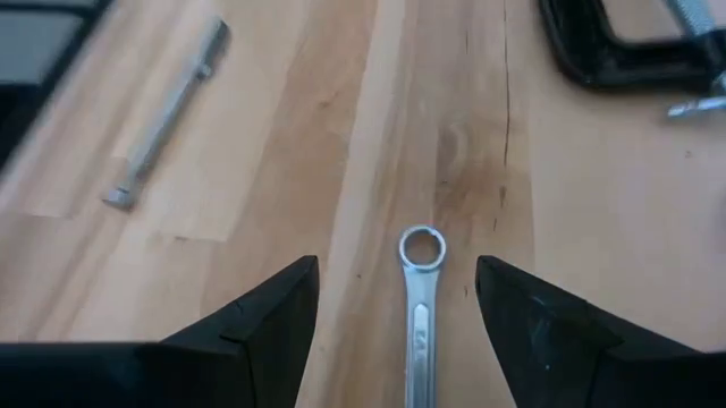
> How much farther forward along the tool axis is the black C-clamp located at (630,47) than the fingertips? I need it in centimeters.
It's 9.9 cm.
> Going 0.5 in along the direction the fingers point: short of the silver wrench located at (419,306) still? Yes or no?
Yes
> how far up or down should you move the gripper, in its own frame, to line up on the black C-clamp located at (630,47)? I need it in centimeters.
Shift 6.6 cm up.
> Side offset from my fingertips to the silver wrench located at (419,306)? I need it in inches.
From here, 0.5 in to the right.
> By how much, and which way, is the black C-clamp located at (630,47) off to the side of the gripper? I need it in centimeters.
12.0 cm to the right, approximately.
